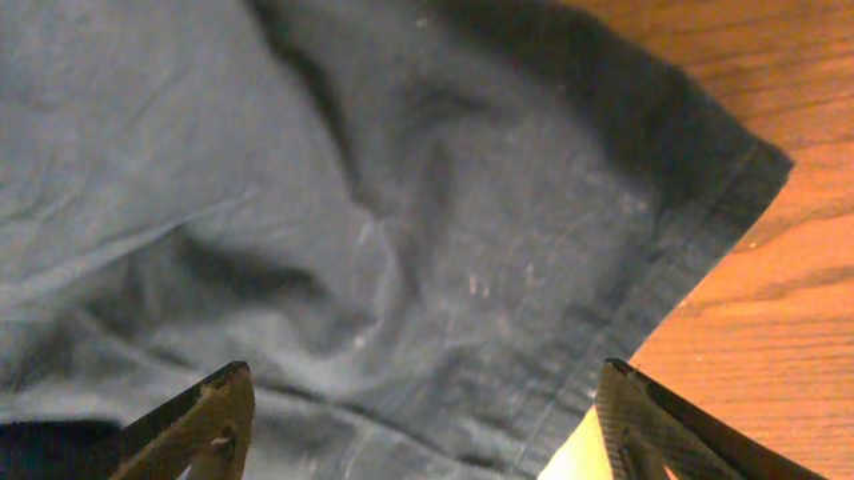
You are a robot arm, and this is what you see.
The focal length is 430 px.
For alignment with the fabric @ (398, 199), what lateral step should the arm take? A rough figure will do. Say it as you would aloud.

Left by one centimetre.

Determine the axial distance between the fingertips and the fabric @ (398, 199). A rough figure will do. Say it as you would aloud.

Eight centimetres.

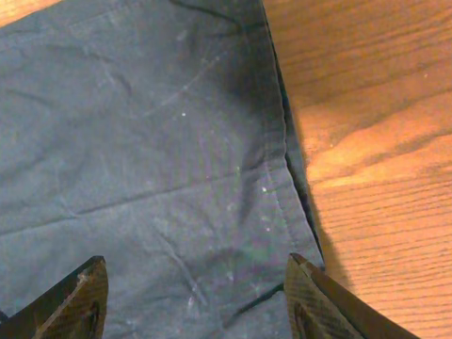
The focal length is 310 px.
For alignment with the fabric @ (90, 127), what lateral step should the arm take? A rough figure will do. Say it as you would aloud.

Left by eight centimetres.

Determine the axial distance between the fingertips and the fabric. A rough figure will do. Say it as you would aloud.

Fifteen centimetres.

